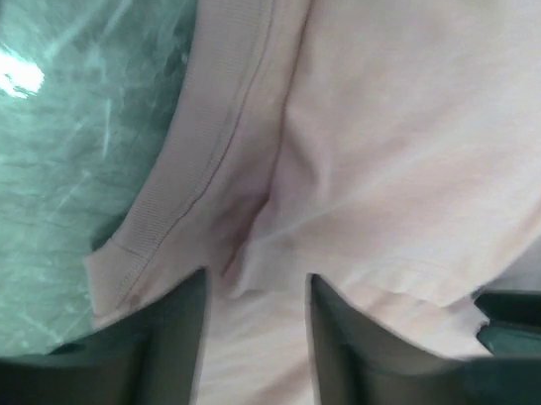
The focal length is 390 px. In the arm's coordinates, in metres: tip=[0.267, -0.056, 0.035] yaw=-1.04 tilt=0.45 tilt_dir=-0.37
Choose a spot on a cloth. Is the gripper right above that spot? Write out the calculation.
Cloth: pixel (385, 145)
Going straight down, the gripper lands at: (236, 238)
Offset right in the image ≈ 0.067 m
Offset up in the image ≈ 0.036 m
Image right, in the arm's axes = (cos(yaw), sin(yaw)) = (cos(-1.04), sin(-1.04)) = (0.506, -0.862)
Image up, in the arm's axes = (-sin(yaw), cos(yaw)) = (0.862, 0.506)
Move = offset right × image right + offset up × image up = 0.067 × (0.506, -0.862) + 0.036 × (0.862, 0.506) = (0.065, -0.040) m
Goal = tip + move = (0.267, -0.056) + (0.065, -0.040) = (0.332, -0.096) m
Distance to move = √(0.065² + (-0.040)²) = 0.076 m
Lined up (within 0.02 m)? 0.076 ≥ 0.02, so no
